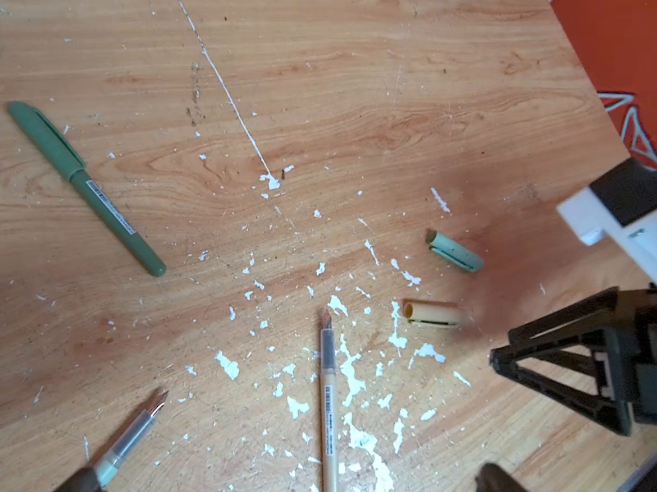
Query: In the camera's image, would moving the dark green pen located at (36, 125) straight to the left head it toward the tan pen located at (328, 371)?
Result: No.
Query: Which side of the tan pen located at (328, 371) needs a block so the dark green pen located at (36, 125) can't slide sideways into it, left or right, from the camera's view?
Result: Left.
